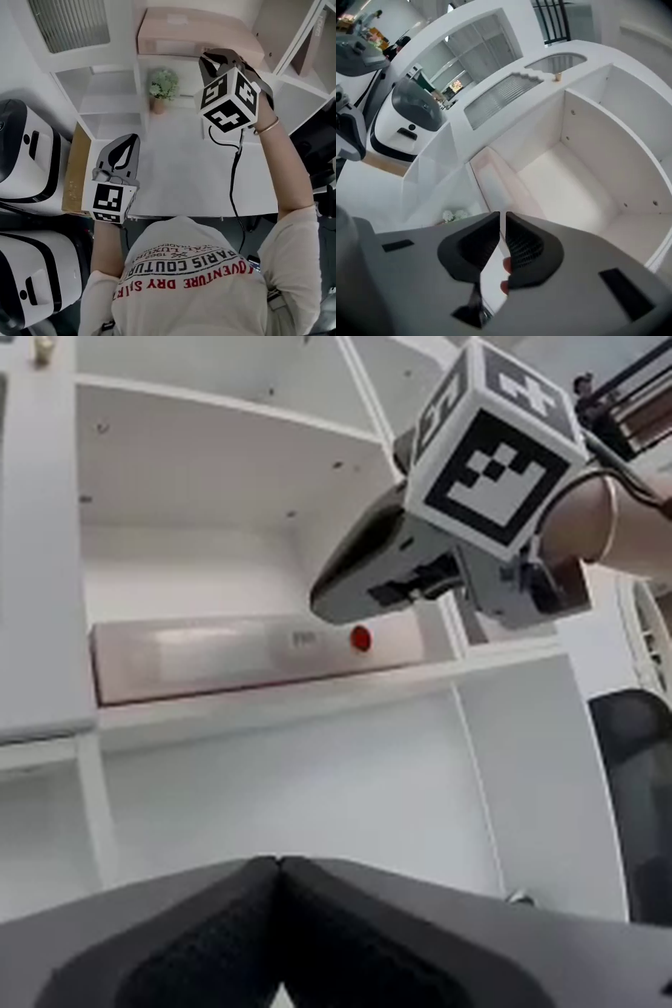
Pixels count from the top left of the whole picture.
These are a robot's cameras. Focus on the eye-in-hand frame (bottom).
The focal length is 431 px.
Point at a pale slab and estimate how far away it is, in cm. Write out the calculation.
Pixel: (230, 658)
Opposite edges: (258, 615), (262, 686)
Apparent size = sqrt((262 - 258)^2 + (686 - 615)^2) = 71 px
Real size ≈ 5.6 cm
Distance from the camera = focal length * real size / apparent size = 431 * 5.6 / 71 = 34.0 cm
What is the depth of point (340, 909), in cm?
8.2
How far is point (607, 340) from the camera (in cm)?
376.4
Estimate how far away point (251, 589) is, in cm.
62.5
